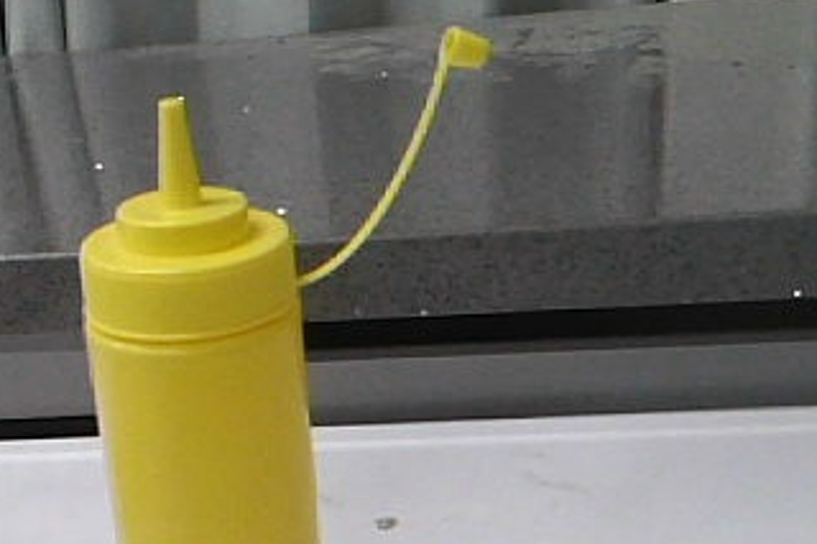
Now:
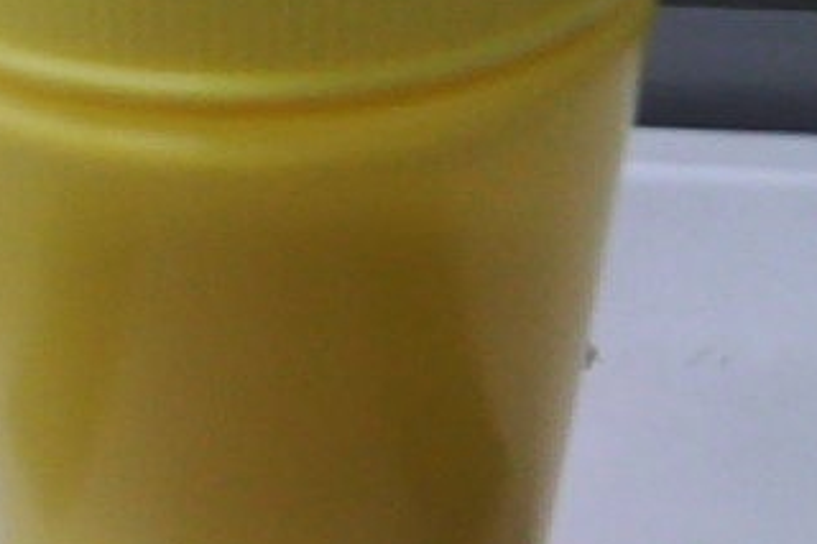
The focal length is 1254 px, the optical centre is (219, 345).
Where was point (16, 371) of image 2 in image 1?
[135, 424]
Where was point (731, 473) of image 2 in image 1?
out of view
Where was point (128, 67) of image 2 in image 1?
[164, 334]
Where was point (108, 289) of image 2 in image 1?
[161, 391]
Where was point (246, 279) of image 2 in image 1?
[194, 385]
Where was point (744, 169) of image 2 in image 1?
[481, 437]
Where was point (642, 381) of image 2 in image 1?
[418, 531]
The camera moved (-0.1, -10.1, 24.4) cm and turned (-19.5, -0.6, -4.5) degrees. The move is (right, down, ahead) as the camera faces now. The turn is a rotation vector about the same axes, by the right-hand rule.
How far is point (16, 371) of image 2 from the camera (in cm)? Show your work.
Same point in image 1: (135, 424)
Lens distortion: small
Without the rotation = (135, 424) rotated by (19.5, 0.6, 4.5) degrees = (156, -18)
Parallax in y = -18 - 371 = -389 px
Pixels from centre = -18 - 345 = -363 px
Depth = (focal length · move down - pixels from centre · move ahead) / parallax = (1254 · (-10.1) - (-363) · 24.4) / (-389) = (-12665.4 - (-8857.2)) / (-389) = -3808.2 / (-389) = 9.8 cm
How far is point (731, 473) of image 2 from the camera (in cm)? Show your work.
Same point in image 1: out of view, so can't triangulate
Depth ≈ 24.4 cm
